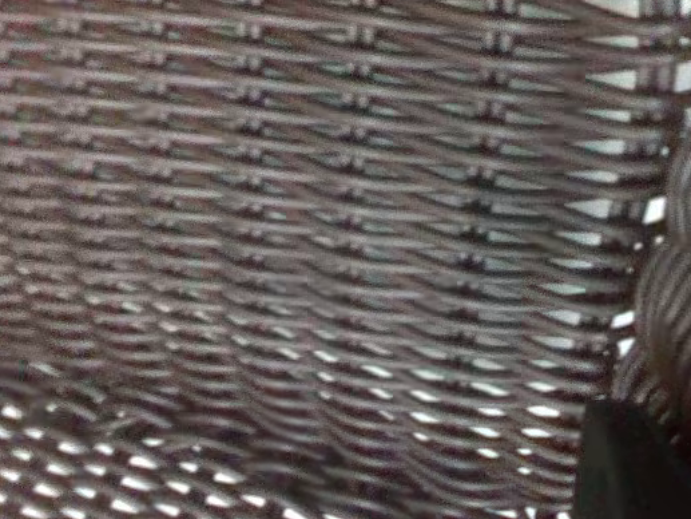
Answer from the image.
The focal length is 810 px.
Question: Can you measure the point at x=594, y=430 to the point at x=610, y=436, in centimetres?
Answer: 0.6 cm

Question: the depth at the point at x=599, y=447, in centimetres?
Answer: 11.3 cm

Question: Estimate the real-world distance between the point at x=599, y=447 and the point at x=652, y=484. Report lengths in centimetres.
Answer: 1.4 cm

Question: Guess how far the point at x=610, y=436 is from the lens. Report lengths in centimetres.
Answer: 11.2 cm

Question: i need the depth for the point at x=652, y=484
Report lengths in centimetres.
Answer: 9.9 cm

